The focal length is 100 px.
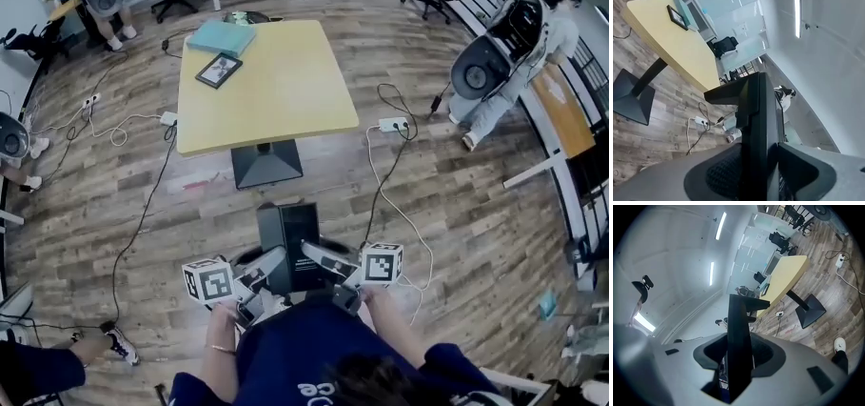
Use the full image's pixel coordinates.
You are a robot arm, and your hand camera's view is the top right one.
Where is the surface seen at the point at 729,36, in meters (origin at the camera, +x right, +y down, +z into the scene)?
(-0.356, -1.968, 2.781)

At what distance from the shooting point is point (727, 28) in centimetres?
269.5

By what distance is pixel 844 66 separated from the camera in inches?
68.46

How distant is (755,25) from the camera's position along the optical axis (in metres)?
2.82

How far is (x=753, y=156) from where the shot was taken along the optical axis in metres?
0.09

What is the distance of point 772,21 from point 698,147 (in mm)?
4128

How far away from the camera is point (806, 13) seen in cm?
185.1

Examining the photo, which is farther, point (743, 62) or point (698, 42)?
point (743, 62)

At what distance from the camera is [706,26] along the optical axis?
2443 mm

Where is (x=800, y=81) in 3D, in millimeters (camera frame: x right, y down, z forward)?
(2129, -658, 2960)

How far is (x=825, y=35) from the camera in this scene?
183.3 centimetres

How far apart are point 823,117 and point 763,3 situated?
4079 millimetres

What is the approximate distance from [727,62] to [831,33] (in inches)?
145.04

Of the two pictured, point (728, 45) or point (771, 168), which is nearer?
point (771, 168)

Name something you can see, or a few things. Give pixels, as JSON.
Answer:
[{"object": "table", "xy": [668, 41]}]

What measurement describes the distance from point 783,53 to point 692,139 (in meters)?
4.27

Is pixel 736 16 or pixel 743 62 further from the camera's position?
pixel 743 62

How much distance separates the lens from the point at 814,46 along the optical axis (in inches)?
95.54
